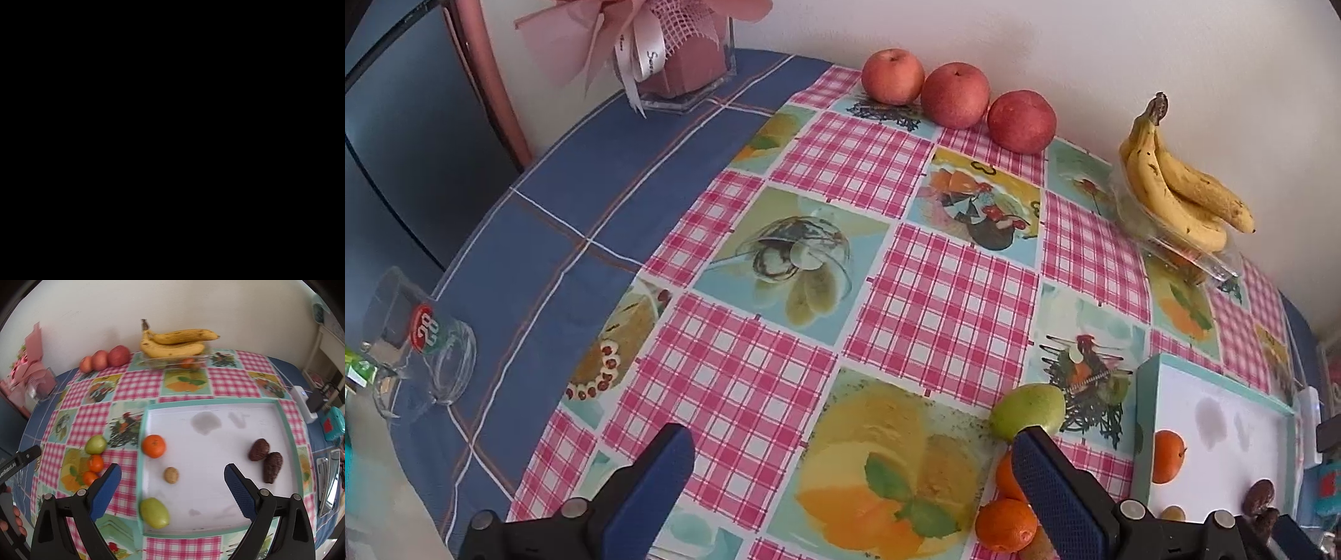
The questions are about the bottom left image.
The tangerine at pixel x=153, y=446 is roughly 4 cm across.
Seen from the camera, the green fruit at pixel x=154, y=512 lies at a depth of 15 cm.
